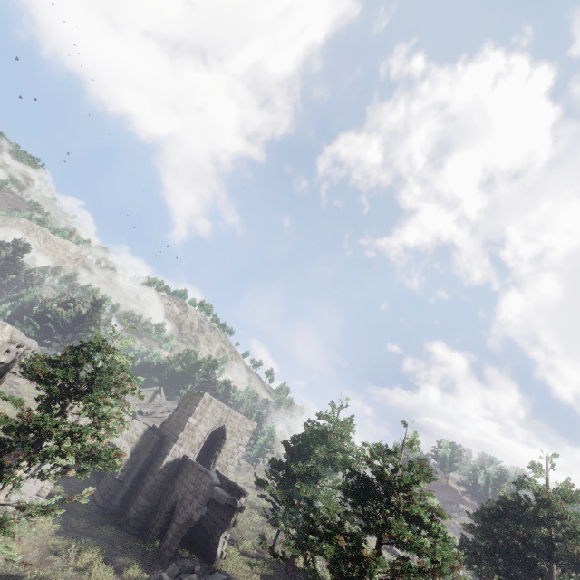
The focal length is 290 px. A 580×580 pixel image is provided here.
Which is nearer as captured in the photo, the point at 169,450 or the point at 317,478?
the point at 317,478

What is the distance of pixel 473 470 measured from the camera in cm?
7325

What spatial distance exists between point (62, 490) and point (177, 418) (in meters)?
8.89

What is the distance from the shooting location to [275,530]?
85.5ft

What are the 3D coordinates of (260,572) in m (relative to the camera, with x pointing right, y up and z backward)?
(-1.93, -18.53, -19.03)

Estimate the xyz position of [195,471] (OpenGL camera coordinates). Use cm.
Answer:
(-651, -1249, -1994)

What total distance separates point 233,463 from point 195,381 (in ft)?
109

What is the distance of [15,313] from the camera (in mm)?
54406

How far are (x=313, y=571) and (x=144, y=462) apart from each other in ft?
62.4

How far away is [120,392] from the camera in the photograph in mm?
12266

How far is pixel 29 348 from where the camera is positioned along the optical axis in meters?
13.7

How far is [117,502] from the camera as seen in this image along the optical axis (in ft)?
70.0

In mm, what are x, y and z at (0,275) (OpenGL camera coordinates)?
(-50109, 2588, -50188)

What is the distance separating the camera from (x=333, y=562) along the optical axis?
7.41 m

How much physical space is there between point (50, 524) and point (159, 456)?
7.18 metres

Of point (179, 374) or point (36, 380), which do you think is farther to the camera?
point (179, 374)

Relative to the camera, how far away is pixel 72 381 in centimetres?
1139

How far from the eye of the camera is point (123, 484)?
2188cm

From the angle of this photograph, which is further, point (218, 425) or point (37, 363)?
point (218, 425)

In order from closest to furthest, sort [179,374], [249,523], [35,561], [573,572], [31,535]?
[573,572] → [35,561] → [31,535] → [249,523] → [179,374]

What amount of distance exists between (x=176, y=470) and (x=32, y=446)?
1362cm

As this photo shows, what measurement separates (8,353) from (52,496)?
1618 cm

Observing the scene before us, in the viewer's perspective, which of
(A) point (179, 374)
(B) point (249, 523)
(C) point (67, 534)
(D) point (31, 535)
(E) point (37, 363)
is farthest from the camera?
(A) point (179, 374)
